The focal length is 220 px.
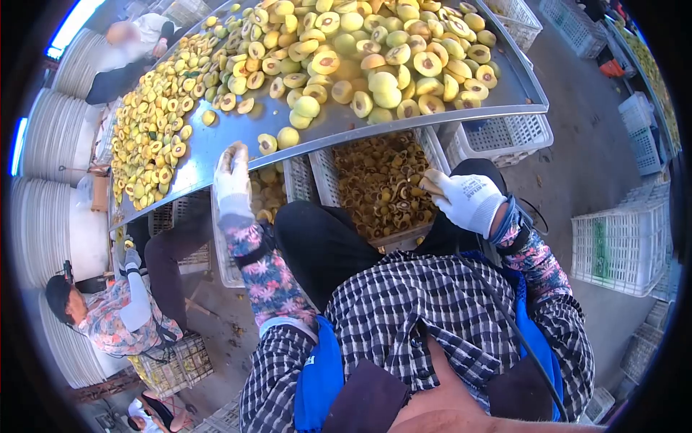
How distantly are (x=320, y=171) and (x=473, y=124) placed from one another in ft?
2.05

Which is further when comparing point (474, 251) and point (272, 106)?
point (272, 106)

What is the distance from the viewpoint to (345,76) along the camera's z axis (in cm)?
47.2

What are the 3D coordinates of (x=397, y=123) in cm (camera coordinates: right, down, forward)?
(9.5, -16.6, 41.0)

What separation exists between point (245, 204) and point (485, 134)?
2.843 ft

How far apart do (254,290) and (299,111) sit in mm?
388

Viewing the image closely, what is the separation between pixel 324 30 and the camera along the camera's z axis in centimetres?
41.9

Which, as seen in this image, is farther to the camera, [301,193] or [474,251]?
[301,193]

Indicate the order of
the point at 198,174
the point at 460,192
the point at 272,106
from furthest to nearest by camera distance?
the point at 198,174, the point at 272,106, the point at 460,192

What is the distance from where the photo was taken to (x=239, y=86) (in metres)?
0.53

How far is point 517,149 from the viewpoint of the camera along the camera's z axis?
504mm

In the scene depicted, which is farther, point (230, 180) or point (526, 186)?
point (526, 186)

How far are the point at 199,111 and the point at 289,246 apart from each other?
2.131ft

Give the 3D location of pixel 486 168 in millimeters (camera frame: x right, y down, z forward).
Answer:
(299, -86, 412)

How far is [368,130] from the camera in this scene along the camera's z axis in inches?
16.86

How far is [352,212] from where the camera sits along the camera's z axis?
71.0 cm

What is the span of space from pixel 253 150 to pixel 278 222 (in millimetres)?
231

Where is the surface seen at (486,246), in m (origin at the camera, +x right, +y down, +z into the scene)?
(0.283, 0.078, 0.389)

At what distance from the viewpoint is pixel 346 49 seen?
43.8 centimetres

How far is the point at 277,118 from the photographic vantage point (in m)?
0.53

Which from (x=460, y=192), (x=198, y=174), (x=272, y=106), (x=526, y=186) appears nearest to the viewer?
(x=460, y=192)

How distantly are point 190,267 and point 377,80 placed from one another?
119.5cm

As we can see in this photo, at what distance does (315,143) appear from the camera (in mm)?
453
